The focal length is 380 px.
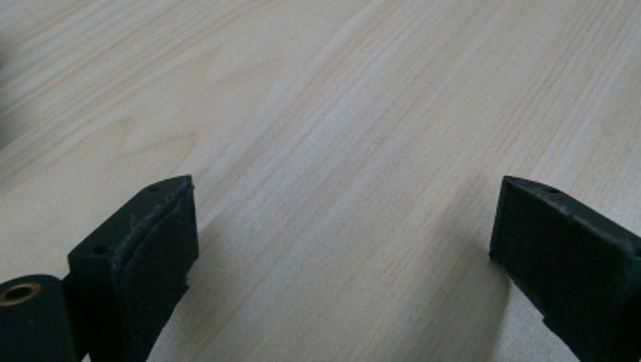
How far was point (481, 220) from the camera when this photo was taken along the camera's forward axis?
109 millimetres

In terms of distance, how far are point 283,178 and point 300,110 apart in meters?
0.026

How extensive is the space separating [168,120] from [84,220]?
0.128ft

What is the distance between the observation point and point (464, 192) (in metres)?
0.113

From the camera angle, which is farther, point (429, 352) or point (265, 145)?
point (265, 145)

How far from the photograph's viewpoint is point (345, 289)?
100 millimetres

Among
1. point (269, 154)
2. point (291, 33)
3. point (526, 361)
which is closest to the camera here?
point (526, 361)

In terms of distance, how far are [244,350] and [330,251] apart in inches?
1.29

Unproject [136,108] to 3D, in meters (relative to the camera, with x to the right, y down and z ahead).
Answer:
(-0.061, -0.024, 0.124)

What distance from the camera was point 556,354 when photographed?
0.308 feet

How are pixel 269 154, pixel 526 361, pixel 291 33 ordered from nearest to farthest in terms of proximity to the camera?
pixel 526 361
pixel 269 154
pixel 291 33

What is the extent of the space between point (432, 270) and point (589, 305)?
0.127 ft

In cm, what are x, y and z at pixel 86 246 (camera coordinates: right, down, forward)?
(-3.9, 1.1, 6.1)

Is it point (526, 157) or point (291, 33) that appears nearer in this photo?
point (526, 157)

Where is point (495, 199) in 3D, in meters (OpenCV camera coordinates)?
(0.051, 0.005, 0.112)

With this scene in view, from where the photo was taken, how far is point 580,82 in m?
0.133

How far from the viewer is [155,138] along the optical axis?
119 mm

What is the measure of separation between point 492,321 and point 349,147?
2.43 inches

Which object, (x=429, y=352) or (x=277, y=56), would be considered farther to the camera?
(x=277, y=56)

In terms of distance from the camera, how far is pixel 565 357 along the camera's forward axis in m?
0.094

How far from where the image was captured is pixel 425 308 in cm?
9.8

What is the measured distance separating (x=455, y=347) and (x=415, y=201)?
0.039m

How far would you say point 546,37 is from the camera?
0.143 meters
